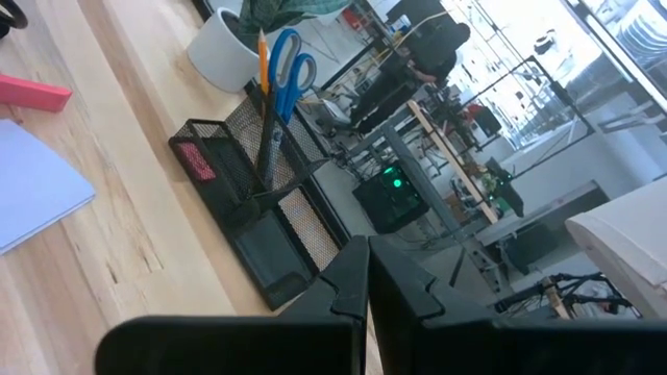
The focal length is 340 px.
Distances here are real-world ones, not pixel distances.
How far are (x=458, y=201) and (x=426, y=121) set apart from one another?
2.629ft

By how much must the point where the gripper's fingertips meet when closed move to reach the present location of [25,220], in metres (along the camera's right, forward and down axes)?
(-0.203, 0.099, 0.001)

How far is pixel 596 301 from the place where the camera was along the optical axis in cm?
295.0

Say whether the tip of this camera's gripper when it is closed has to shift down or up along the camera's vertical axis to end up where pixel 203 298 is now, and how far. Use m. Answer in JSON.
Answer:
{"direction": "down", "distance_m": 0.072}

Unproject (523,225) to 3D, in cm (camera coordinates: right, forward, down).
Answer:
(235.5, 419.0, 45.1)

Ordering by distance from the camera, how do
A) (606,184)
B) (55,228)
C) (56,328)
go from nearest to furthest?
(56,328), (55,228), (606,184)

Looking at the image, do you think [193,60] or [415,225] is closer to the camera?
[193,60]

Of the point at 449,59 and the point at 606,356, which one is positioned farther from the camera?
the point at 449,59

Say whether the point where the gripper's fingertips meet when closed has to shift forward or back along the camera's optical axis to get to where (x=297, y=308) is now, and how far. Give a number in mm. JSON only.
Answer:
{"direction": "back", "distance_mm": 49}

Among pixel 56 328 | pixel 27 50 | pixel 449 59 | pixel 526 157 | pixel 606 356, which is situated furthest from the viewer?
pixel 526 157

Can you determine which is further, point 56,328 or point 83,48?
point 83,48

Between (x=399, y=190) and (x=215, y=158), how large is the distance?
8.315 ft

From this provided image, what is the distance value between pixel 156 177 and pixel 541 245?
15.830 ft

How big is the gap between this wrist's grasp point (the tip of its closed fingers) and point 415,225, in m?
3.223

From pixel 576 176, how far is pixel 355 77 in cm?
265.6

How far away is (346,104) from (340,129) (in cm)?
32.5

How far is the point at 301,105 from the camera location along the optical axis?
3198 millimetres

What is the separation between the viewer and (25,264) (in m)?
0.200

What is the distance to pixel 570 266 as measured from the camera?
4.009 meters

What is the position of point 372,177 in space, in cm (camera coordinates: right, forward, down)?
(32.4, 290.2, -10.1)

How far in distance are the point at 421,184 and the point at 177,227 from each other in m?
2.593

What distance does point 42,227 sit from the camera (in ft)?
0.702

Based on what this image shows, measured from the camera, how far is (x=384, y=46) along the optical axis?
3.121 meters

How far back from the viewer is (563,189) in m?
3.767

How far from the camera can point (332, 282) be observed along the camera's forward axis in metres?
0.072

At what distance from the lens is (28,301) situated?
0.191 m

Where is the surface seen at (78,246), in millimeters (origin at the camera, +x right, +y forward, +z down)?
(-174, 228, 39)
